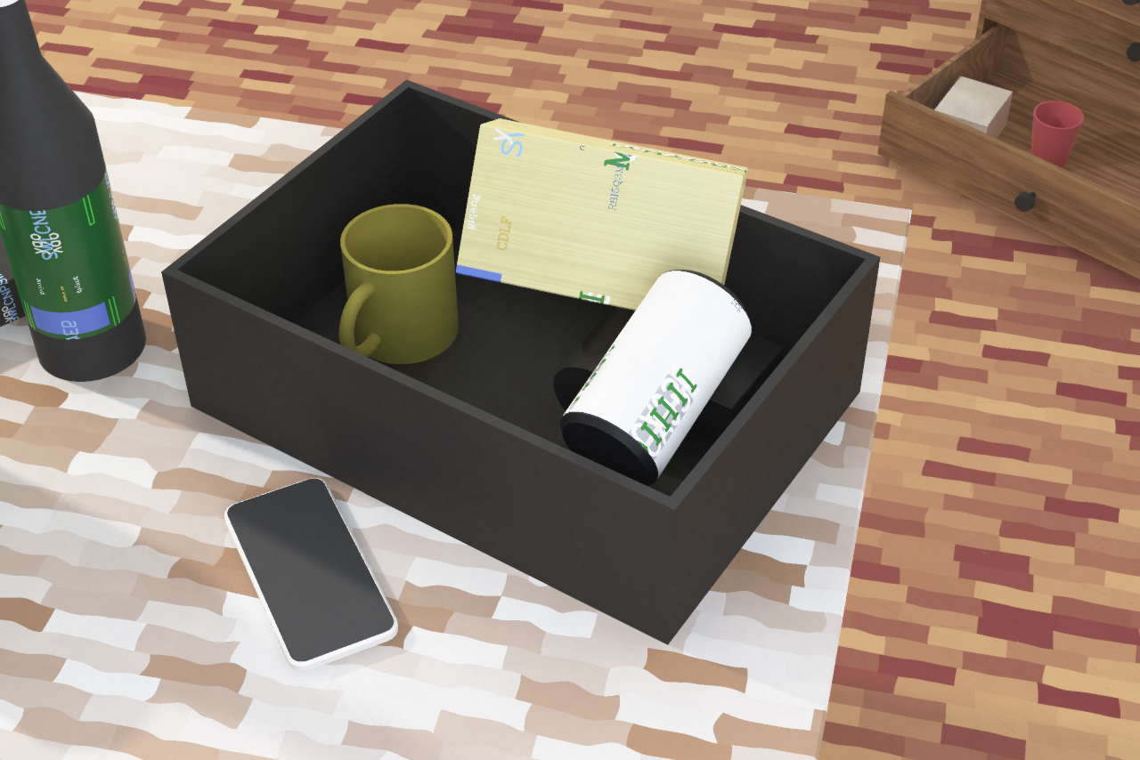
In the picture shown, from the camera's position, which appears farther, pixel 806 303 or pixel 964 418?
pixel 964 418

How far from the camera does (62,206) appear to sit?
109.5 cm

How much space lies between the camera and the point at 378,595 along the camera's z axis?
3.424ft

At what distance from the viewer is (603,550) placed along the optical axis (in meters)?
1.004

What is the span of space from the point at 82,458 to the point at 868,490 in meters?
1.136

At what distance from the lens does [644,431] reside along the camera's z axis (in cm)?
97.0

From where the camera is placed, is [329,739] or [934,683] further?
[934,683]

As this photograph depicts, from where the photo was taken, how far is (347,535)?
107.9cm

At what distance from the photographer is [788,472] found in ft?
3.631

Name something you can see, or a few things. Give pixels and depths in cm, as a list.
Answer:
- mug [399, 299]: 116.1 cm
- can [657, 375]: 98.3 cm

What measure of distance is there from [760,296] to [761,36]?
5.538 ft

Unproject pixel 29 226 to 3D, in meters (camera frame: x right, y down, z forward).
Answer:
(-0.347, -0.099, 1.102)

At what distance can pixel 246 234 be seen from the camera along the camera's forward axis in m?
1.145

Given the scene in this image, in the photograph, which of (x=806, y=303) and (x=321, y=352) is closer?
(x=321, y=352)

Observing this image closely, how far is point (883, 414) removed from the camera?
2141mm

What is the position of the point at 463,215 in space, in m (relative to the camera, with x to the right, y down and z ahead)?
(-0.080, -0.124, 1.297)

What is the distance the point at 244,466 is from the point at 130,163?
0.367m

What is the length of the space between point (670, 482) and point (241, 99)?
1.717 meters
